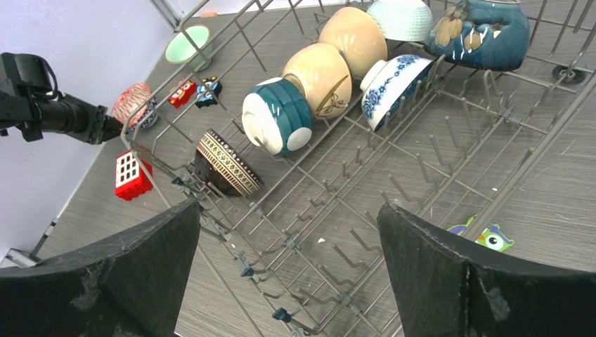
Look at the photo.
How broad is the teal bowl located at (276, 110)? Roughly is fine.
10 centimetres
how far the mint green bowl located at (180, 50) from the teal bowl located at (276, 110)
Roughly is fine.
42 centimetres
The blue-white patterned bowl located at (391, 77) length? Roughly is fine.
9 centimetres
How far from the camera would you say the blue-white patterned bowl located at (391, 77) is? Roughly is fine.
37 centimetres
